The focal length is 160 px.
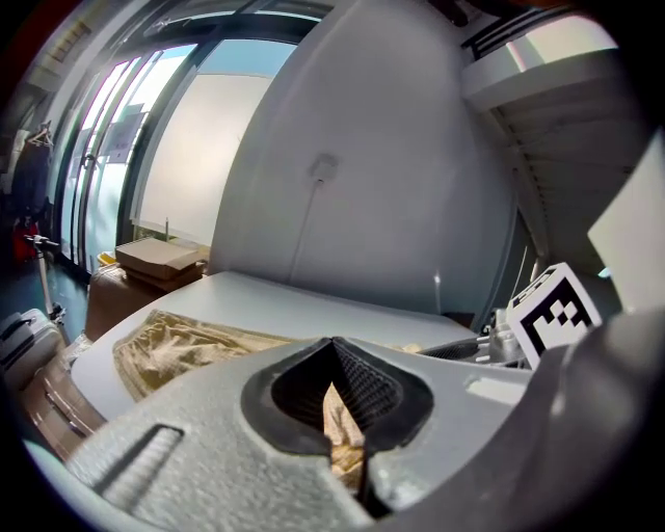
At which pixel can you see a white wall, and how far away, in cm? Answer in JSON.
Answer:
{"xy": [364, 157], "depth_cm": 62.4}

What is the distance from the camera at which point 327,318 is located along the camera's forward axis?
462 millimetres

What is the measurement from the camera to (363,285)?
0.747m

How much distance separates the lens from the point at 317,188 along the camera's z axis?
614 mm

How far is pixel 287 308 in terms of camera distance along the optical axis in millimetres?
451

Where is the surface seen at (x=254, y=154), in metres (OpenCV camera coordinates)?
(-0.309, -0.430, 0.513)

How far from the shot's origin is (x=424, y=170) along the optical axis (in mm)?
703

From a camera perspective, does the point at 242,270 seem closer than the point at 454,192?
Yes

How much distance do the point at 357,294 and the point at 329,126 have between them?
78.9 centimetres

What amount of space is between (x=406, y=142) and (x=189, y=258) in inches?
42.50

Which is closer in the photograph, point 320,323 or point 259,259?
point 320,323

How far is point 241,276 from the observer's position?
56.4 centimetres

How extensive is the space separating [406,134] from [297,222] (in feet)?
2.398

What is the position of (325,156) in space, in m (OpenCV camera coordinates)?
(-0.026, -0.449, 0.589)

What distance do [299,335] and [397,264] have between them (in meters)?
0.620

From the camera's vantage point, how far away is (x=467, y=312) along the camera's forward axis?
110.6 centimetres

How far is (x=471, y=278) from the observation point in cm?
101.3

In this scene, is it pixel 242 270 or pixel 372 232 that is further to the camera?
pixel 372 232
